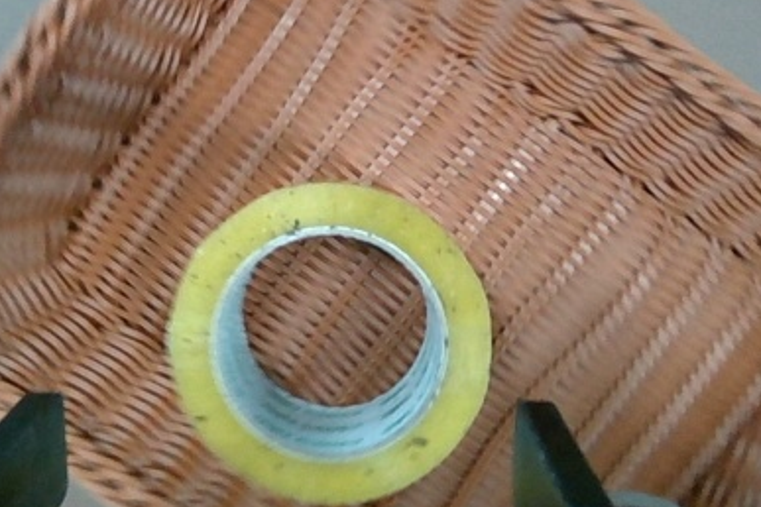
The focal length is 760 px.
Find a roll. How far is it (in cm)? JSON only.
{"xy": [284, 456], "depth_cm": 26.6}
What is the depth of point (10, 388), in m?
0.27
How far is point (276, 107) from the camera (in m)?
0.32
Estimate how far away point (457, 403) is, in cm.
26.4
